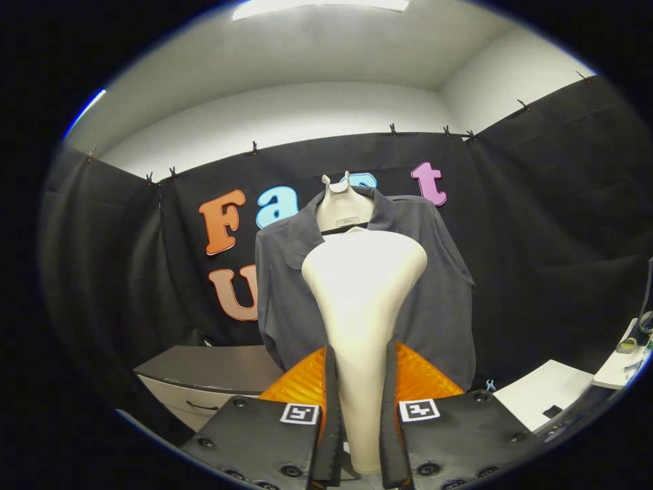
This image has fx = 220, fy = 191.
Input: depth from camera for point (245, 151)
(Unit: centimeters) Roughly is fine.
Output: That's 119 centimeters.
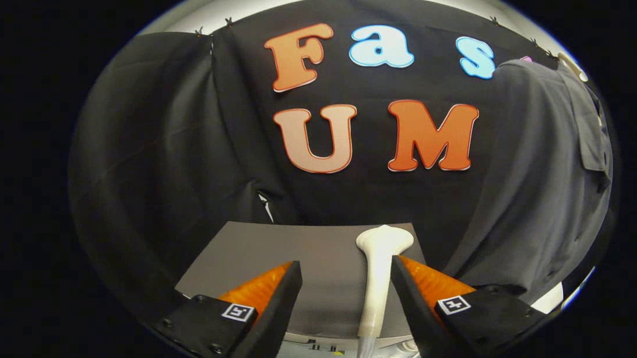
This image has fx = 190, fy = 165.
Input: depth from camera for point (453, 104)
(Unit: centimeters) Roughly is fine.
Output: That's 55 centimeters.
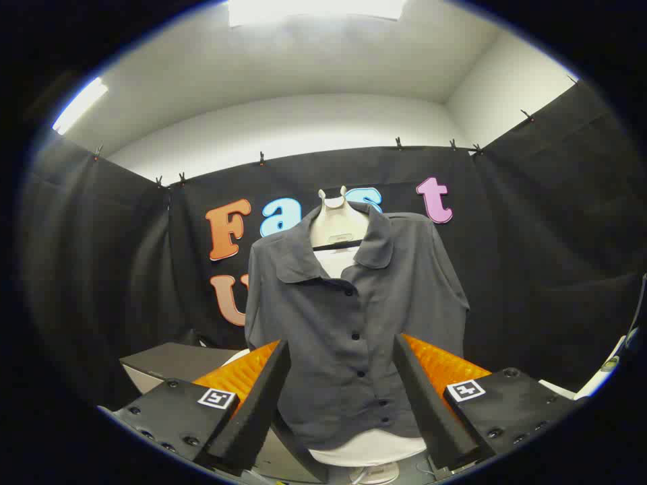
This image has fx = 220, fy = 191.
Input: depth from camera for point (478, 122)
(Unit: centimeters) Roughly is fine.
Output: That's 142 centimeters.
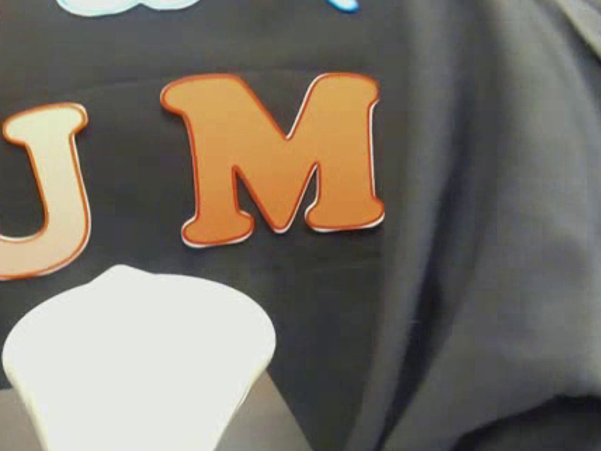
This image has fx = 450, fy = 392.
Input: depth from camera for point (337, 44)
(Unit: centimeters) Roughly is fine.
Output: That's 82 centimeters.
